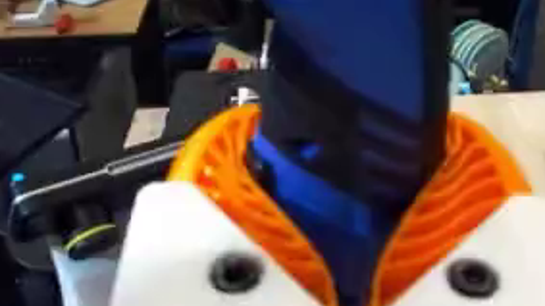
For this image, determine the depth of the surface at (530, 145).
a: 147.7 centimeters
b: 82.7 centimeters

b: 82.7 centimeters

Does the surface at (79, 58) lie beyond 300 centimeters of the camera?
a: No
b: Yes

a: No

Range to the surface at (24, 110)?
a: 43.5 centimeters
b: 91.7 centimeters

b: 91.7 centimeters

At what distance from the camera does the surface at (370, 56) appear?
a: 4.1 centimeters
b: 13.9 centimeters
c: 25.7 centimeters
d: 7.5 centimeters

b: 13.9 centimeters

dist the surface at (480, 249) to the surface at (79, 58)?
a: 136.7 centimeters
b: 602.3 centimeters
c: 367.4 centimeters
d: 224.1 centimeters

a: 136.7 centimeters

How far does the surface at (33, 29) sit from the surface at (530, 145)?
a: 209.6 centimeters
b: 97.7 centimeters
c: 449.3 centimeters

b: 97.7 centimeters

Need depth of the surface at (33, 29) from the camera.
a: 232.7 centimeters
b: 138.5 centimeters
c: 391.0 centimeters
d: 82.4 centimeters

b: 138.5 centimeters

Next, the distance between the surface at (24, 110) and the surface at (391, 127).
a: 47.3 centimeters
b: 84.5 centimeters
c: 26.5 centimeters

b: 84.5 centimeters

